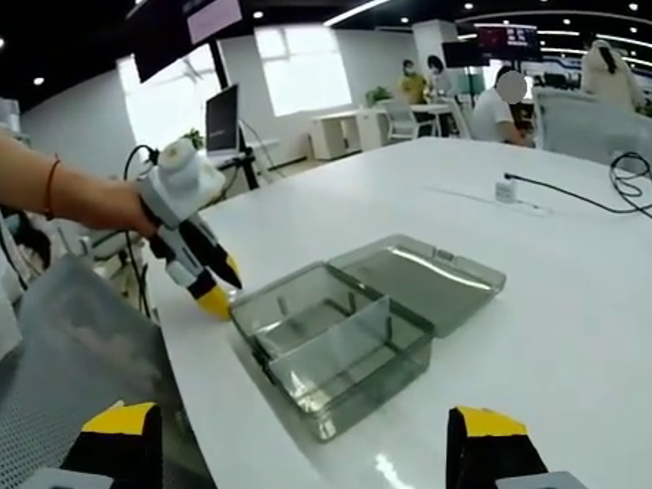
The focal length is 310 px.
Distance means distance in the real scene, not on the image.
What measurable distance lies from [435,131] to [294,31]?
135.78 inches

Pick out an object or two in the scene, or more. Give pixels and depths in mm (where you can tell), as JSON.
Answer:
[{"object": "box", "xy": [334, 339], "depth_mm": 235}, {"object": "mesh chair", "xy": [71, 354]}]

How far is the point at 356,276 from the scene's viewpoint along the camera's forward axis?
1.099 feet

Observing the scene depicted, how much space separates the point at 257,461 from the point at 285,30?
6.101 m

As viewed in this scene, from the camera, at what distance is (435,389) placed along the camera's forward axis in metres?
0.216

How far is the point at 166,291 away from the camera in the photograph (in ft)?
1.478

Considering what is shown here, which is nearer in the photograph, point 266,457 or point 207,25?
point 266,457

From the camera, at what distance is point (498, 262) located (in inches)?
14.00

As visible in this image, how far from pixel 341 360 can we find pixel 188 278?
0.591ft

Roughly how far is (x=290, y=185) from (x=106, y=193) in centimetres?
64.4

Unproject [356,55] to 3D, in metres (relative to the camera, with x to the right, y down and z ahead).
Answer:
(0.655, -3.818, 5.399)

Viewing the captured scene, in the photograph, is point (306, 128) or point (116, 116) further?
point (306, 128)

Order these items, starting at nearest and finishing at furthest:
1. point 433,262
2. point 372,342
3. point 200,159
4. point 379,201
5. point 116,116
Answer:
point 372,342 → point 200,159 → point 433,262 → point 379,201 → point 116,116

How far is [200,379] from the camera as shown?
26.8cm

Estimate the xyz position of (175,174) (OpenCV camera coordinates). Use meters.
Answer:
(-0.140, -0.069, 0.264)

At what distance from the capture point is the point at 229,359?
291 millimetres

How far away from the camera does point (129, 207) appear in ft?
0.910

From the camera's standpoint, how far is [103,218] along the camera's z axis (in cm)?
27.2
